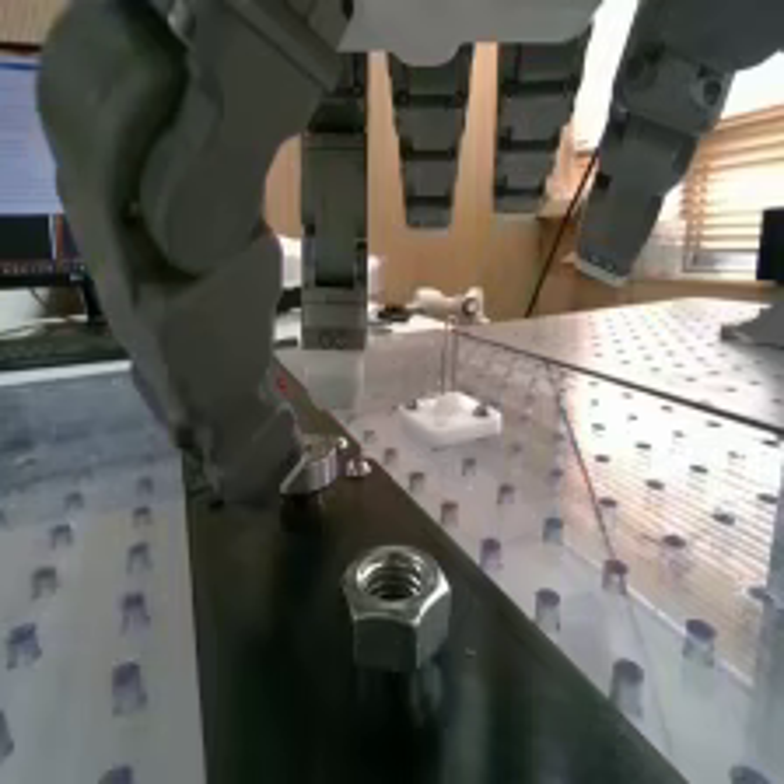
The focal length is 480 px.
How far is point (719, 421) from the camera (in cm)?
23.1
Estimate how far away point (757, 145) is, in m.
2.33
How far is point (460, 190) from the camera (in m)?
2.97
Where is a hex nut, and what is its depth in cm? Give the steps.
Location: (400, 617)
Edge pixels: (351, 609), (449, 609)
Size in the image = 449 - 351 = 98 px
Actual size ≈ 1.8 cm
Distance from the camera = focal length · actual size / size in the image = 480 · 1.8 / 98 = 8.8 cm
